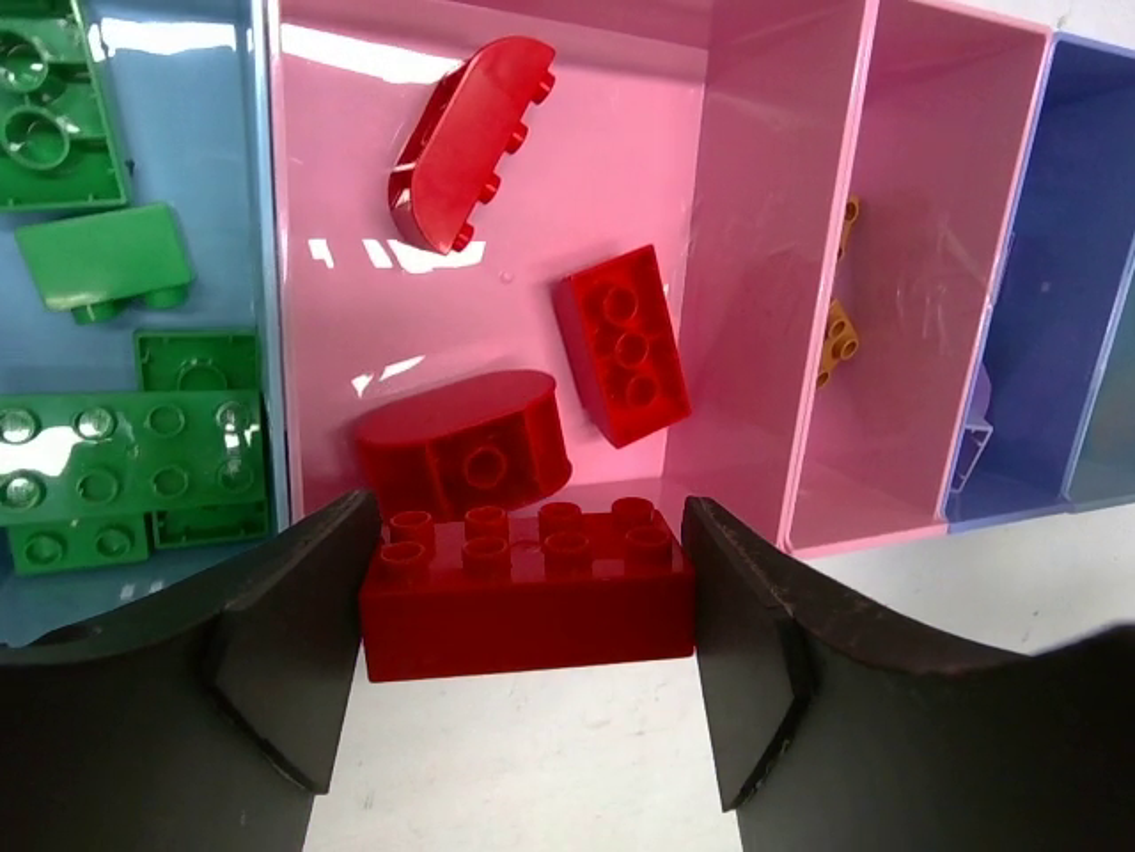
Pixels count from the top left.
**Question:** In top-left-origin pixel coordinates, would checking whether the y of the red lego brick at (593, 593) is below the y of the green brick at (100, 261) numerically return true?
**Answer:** no

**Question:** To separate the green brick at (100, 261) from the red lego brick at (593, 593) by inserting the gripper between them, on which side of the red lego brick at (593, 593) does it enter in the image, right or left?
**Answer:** left

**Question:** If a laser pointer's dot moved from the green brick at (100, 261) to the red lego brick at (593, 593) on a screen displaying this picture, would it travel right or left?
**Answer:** right

